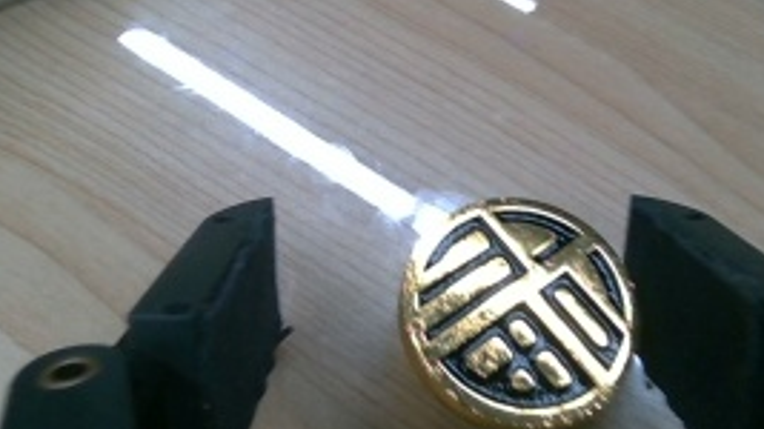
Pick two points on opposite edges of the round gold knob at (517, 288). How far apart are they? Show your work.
Physical span ≈ 3.2 cm
Endpoints: (517, 201), (517, 427)
Span in the image = 427 − 201 = 226 px
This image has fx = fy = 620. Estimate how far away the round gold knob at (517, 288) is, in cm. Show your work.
Distance from the camera = focal length × physical span ÷ span in the image = 620 × 3.2 ÷ 226 = 8.8 cm
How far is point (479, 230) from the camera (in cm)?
9.2
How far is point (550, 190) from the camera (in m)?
0.128
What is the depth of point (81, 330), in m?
0.108
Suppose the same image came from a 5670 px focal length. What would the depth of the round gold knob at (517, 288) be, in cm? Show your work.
Distance from the camera = focal length × physical span ÷ span in the image = 5670 × 3.2 ÷ 226 = 80.3 cm
